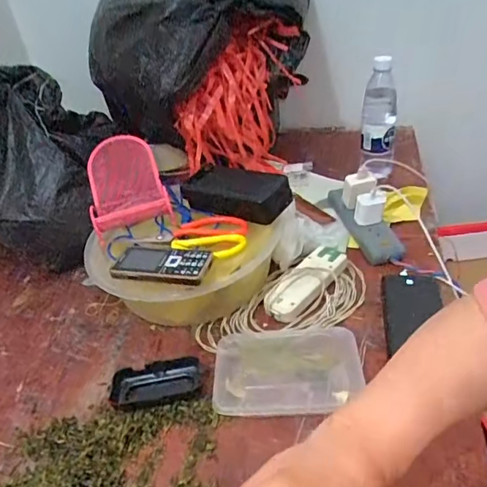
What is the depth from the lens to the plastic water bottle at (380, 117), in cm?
88.6
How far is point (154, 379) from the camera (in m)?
0.564
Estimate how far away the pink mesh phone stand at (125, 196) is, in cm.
71.0
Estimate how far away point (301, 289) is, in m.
0.653
